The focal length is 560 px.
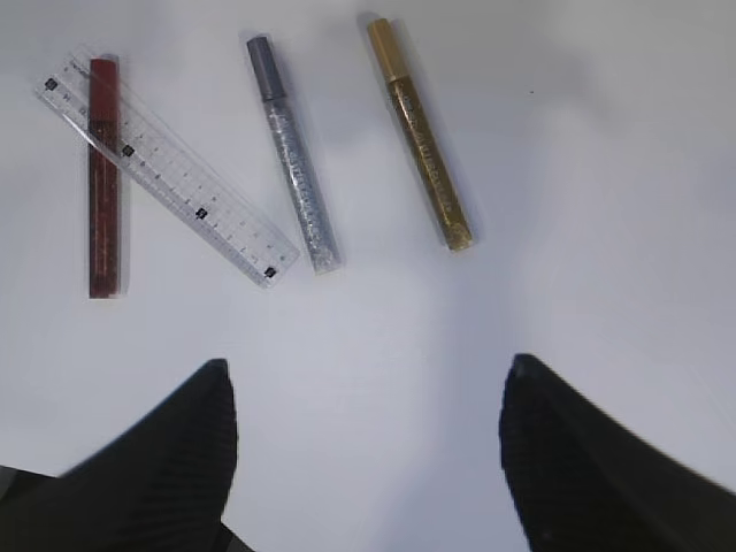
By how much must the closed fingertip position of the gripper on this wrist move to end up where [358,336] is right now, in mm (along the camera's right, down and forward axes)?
(-6, 23, 208)

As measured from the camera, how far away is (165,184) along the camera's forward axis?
0.314 m

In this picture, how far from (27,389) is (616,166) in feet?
1.190

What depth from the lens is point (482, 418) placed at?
1.095ft

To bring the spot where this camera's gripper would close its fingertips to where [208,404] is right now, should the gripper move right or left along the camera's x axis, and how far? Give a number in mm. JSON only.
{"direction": "left", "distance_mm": 27}

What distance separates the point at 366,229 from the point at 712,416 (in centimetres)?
22.9

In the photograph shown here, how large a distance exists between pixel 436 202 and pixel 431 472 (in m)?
0.161

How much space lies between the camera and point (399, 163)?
1.037 ft

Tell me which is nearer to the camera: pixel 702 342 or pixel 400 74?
pixel 400 74

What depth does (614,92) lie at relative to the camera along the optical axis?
0.309 meters

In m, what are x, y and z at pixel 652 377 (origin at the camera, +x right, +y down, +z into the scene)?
(0.163, 0.072, 0.329)

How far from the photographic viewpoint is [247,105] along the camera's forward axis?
0.313 meters

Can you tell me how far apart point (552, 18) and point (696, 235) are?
144mm

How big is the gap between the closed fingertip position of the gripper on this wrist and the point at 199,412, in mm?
37

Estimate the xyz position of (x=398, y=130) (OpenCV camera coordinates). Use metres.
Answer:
(0.016, -0.068, 0.314)

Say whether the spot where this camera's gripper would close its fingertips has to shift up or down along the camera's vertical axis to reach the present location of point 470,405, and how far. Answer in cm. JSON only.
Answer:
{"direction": "down", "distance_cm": 6.4}

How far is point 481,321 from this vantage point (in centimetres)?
32.7

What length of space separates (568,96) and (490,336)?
0.141m

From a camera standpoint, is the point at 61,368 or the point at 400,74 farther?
the point at 61,368

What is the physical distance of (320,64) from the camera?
310 mm

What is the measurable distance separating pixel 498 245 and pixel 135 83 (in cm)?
22.1

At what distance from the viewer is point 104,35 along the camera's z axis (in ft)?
1.014

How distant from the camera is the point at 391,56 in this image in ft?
0.975

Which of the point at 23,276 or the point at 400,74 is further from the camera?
the point at 23,276

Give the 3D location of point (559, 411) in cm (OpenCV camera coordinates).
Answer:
(3.1, 2.6, 9.2)
